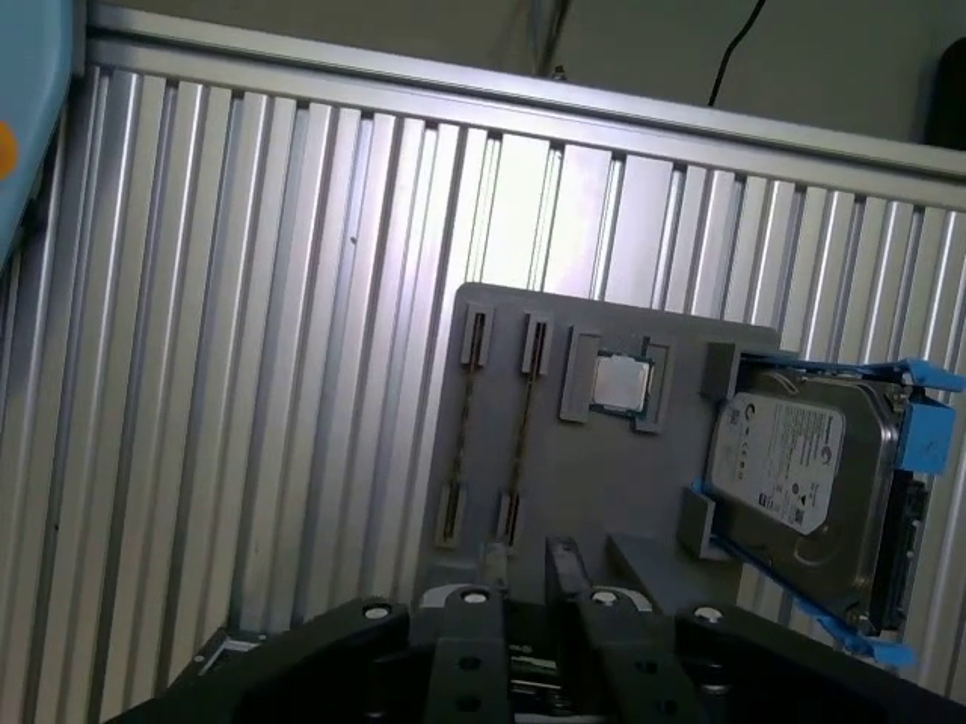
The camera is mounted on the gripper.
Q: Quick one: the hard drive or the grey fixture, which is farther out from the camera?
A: The grey fixture, by depth.
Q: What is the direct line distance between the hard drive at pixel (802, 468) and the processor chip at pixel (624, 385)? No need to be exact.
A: I get 11 cm.
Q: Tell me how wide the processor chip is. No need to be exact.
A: Somewhere near 3 cm.
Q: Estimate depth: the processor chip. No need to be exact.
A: 36 cm.
